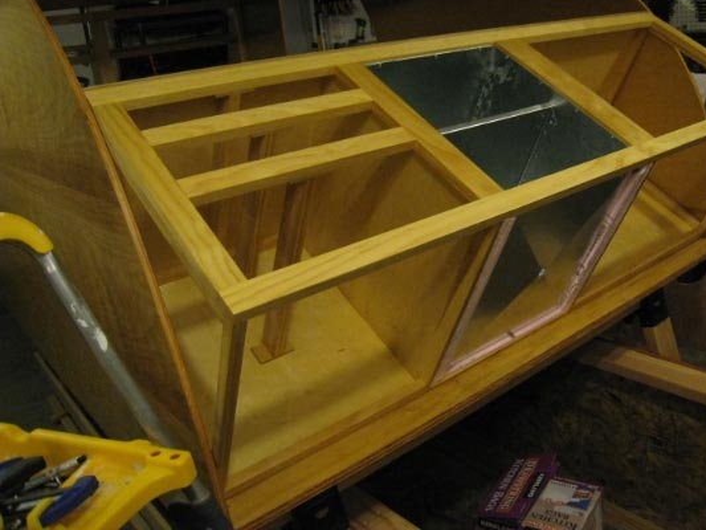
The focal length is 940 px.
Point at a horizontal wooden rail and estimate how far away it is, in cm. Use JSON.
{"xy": [468, 216], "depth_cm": 163.8}
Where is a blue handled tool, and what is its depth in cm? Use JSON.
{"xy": [69, 500], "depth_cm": 135.1}
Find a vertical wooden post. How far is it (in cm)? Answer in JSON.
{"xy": [281, 260], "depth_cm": 207.1}
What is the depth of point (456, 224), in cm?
161.5
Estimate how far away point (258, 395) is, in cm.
195.6
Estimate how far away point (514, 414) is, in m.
2.793
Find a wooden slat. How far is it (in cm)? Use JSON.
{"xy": [341, 56], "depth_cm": 202.3}
